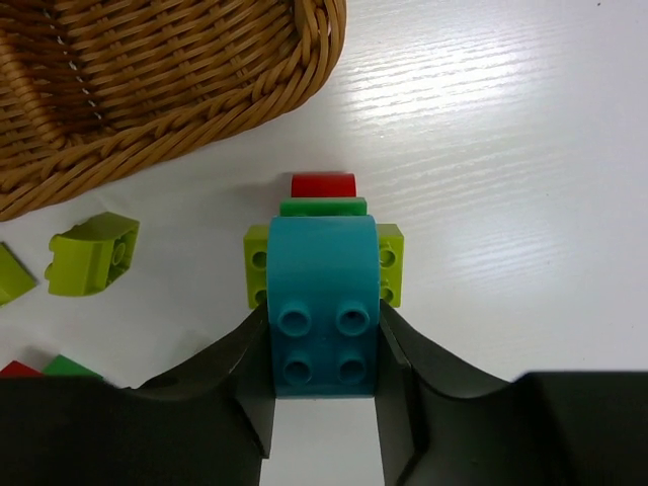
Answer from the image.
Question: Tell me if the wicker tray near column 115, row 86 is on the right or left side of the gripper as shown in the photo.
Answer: Left

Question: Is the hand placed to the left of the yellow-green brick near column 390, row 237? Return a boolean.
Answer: True

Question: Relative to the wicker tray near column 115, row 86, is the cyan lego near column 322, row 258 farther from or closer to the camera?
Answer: Closer

